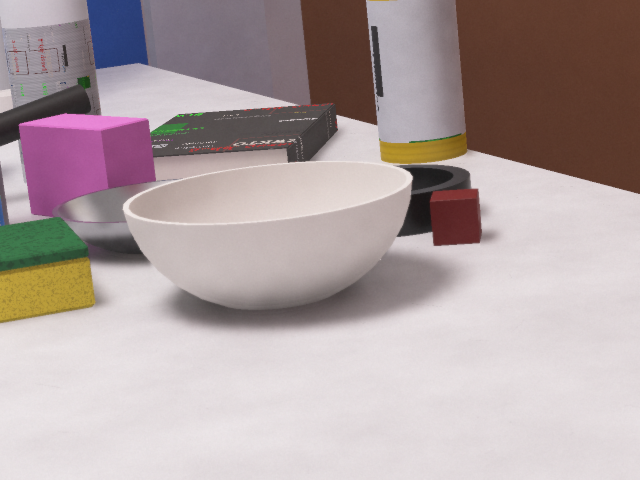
Operator: Roughly how far is the book at (240, 139) from the block at (455, 217) in the actual scene?
Robot: about 0.326 m
Operator: Can you tell how far the block at (455, 217) is from the camera?
Robot: about 0.913 m
Operator: I need the depth offset of pixel (34, 135) relative to pixel (490, 311), please.
Robot: about 0.319 m
Operator: Say how far pixel (34, 135) is from pixel (385, 7).
Robot: about 0.259 m
Operator: Could you estimate how far the bowl at (272, 247) is from the camera?
Robot: about 0.775 m
Operator: What depth does the camera see pixel (347, 65) at?
Robot: about 1.958 m
Operator: Say the depth of pixel (385, 7).
Robot: about 1.146 m
Operator: What's the z-distance of the book at (240, 139) from the camera?
Robot: about 1.204 m
